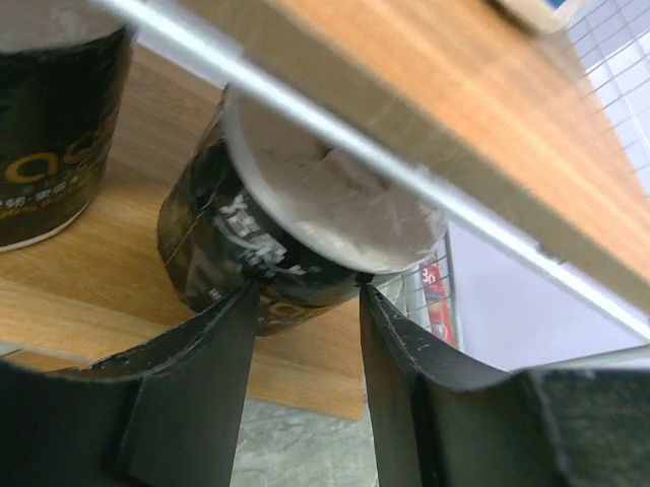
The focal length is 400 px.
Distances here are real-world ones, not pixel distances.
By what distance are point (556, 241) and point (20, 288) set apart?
0.188m

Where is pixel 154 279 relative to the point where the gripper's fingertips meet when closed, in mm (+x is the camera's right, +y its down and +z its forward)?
(-75, -1, 42)

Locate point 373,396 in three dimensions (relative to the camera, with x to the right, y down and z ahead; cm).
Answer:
(1.4, 4.3, 11.4)

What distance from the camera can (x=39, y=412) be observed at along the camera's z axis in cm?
4.2

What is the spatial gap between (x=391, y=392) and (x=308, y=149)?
8.0cm

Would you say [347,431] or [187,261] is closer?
[187,261]

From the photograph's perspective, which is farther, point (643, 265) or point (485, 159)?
point (643, 265)

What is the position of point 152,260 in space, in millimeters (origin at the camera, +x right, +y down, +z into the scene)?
(-84, 7, 194)

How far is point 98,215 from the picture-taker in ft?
0.615

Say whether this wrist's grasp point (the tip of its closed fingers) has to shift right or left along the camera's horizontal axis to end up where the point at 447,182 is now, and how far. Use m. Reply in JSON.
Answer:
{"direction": "right", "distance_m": 0.029}

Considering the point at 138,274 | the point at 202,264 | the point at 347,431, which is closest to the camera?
the point at 202,264

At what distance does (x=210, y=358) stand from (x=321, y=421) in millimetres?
447

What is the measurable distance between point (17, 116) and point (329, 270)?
9.8cm

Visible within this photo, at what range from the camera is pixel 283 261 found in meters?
0.134

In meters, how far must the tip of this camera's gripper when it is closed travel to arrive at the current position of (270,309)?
0.024

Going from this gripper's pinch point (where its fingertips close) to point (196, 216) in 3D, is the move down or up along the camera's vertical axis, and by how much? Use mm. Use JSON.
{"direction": "up", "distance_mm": 29}

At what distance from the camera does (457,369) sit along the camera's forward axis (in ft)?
0.241

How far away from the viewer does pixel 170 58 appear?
256 millimetres

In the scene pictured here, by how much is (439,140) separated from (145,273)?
0.165 meters

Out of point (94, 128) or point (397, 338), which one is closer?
point (397, 338)

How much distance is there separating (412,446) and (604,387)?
1.60 inches

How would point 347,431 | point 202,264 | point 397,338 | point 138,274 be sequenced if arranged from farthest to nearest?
point 347,431 > point 138,274 > point 202,264 > point 397,338

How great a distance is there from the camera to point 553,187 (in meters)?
0.084

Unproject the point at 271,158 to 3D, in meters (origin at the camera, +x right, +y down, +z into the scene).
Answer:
(-0.016, -0.027, 0.124)

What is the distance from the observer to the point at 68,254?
0.174m

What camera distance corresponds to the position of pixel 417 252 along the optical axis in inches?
5.59

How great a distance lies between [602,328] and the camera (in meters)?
0.580
